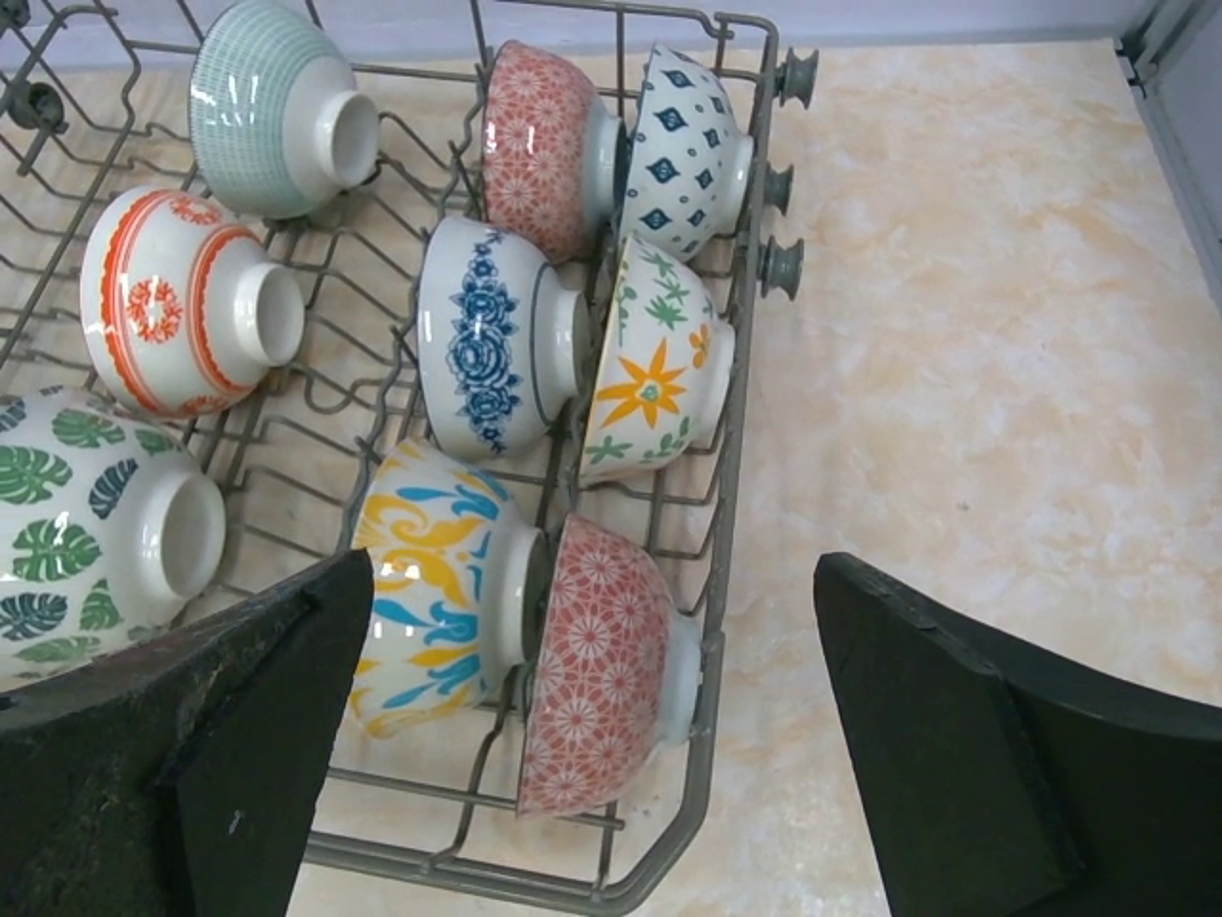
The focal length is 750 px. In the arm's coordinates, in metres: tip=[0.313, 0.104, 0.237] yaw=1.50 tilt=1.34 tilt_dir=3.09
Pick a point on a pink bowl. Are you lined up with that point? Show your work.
Pink bowl: pixel (613, 688)
Spot straight below the gripper: (611, 676)
Gap right in the picture ≈ 0.000 m
Gap up in the picture ≈ -0.003 m
Picture right, in the arm's axes = (cos(yaw), sin(yaw)) = (cos(1.50), sin(1.50)) = (0.071, 0.997)
Picture up, in the arm's axes = (-sin(yaw), cos(yaw)) = (-0.997, 0.071)
Move = gap right × picture right + gap up × picture up = 0.000 × (0.071, 0.997) + (-0.003) × (-0.997, 0.071) = (0.003, 0.000) m
Goal = tip + move = (0.313, 0.104) + (0.003, 0.000) = (0.316, 0.104) m
Length of the move = √(0.003² + 0.000²) = 0.003 m
Lined up (within 0.02 m)? 0.003 < 0.02, so yes
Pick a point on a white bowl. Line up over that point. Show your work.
White bowl: pixel (503, 333)
Spot straight below the gripper: (611, 676)
Gap right in the picture ≈ -0.044 m
Gap up in the picture ≈ 0.135 m
Picture right, in the arm's axes = (cos(yaw), sin(yaw)) = (cos(1.50), sin(1.50)) = (0.071, 0.997)
Picture up, in the arm's axes = (-sin(yaw), cos(yaw)) = (-0.997, 0.071)
Move = gap right × picture right + gap up × picture up = -0.044 × (0.071, 0.997) + 0.135 × (-0.997, 0.071) = (-0.138, -0.034) m
Goal = tip + move = (0.313, 0.104) + (-0.138, -0.034) = (0.175, 0.070) m
Length of the move = √((-0.138)² + (-0.034)²) = 0.142 m
Lined up to begin with (within 0.02 m)? 0.142 ≥ 0.02, so no
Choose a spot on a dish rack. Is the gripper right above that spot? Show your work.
Dish rack: pixel (294, 453)
Spot straight below the gripper: (611, 676)
Gap right in the picture ≈ -0.175 m
Gap up in the picture ≈ 0.138 m
Picture right, in the arm's axes = (cos(yaw), sin(yaw)) = (cos(1.50), sin(1.50)) = (0.071, 0.997)
Picture up, in the arm's axes = (-sin(yaw), cos(yaw)) = (-0.997, 0.071)
Move = gap right × picture right + gap up × picture up = -0.175 × (0.071, 0.997) + 0.138 × (-0.997, 0.071) = (-0.150, -0.165) m
Goal = tip + move = (0.313, 0.104) + (-0.150, -0.165) = (0.163, -0.061) m
Length of the move = √((-0.150)² + (-0.165)²) = 0.223 m
Lined up (within 0.02 m)? 0.223 ≥ 0.02, so no
